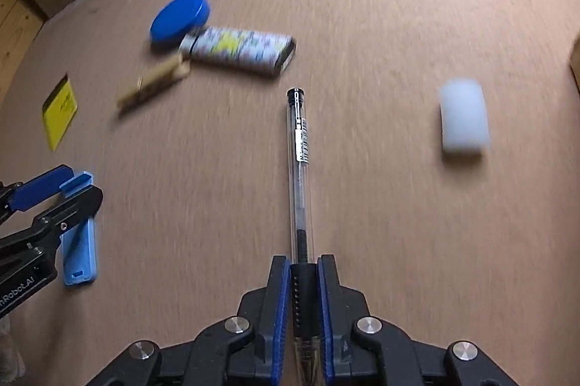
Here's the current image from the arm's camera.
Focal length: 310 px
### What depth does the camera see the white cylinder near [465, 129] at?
4.6 inches

